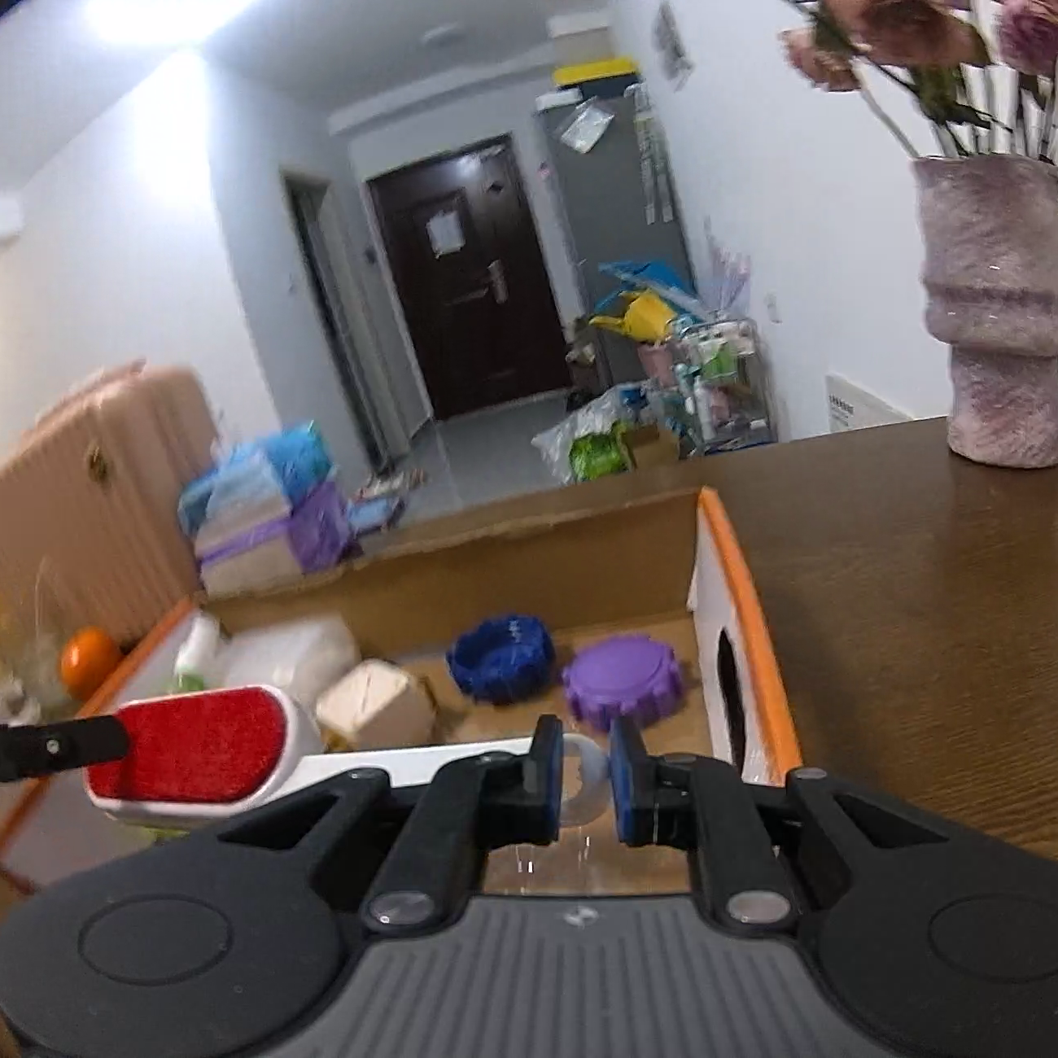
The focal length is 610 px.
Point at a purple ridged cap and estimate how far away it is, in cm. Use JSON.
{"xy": [624, 680], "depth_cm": 26.0}
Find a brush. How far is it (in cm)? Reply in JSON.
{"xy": [199, 754], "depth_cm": 18.2}
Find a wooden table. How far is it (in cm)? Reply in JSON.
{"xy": [989, 587], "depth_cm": 27.6}
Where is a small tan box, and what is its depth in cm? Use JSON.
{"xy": [376, 705], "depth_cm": 25.8}
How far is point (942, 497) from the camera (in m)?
0.37
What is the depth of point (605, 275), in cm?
261.3
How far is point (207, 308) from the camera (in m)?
2.15
